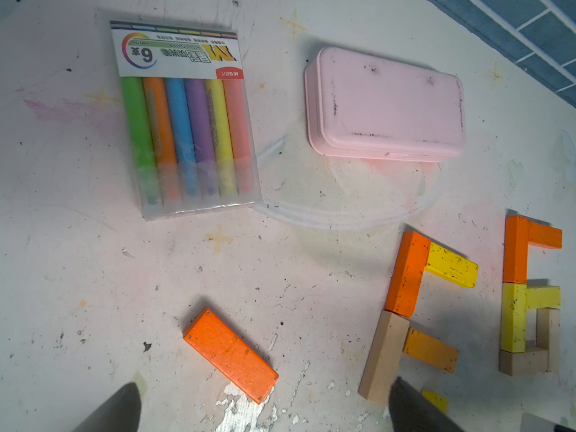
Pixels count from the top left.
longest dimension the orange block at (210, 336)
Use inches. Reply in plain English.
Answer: I'd guess 3.6 in.
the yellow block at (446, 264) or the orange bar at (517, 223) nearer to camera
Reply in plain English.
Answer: the yellow block
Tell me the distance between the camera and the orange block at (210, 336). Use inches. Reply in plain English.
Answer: Estimated at 8.1 in.
